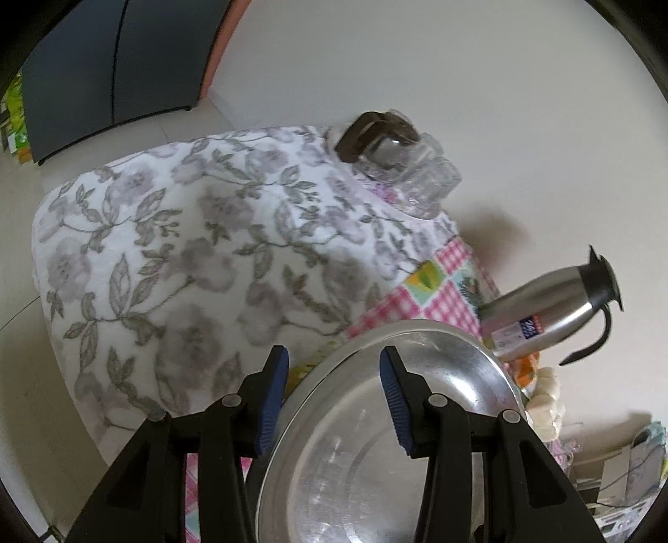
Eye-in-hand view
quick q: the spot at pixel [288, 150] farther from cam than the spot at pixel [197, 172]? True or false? True
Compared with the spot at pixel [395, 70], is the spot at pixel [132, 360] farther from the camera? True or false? False
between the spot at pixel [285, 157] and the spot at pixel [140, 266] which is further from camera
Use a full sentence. In terms of distance to the camera, between the spot at pixel [285, 157] and the spot at pixel [140, 266] the larger belongs to the spot at pixel [285, 157].
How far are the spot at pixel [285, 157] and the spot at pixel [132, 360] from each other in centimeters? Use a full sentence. The distance from the spot at pixel [285, 157] to the spot at pixel [132, 360] is 33.6 cm.
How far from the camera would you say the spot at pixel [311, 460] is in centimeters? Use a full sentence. The spot at pixel [311, 460] has a depth from the camera of 11.1 cm.
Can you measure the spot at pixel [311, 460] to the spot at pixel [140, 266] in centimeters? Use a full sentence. distance from the spot at pixel [311, 460] to the spot at pixel [140, 266] is roughly 22.0 cm
